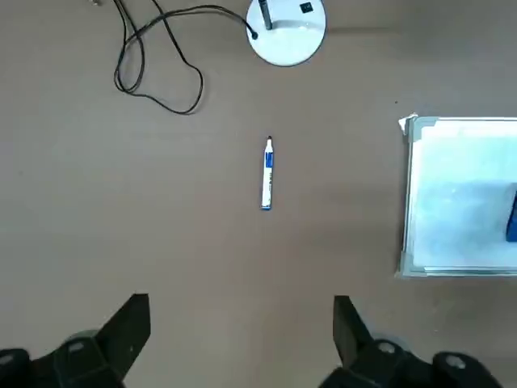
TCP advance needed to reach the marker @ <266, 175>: 434mm
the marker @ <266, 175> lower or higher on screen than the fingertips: Higher
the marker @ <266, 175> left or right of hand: Right
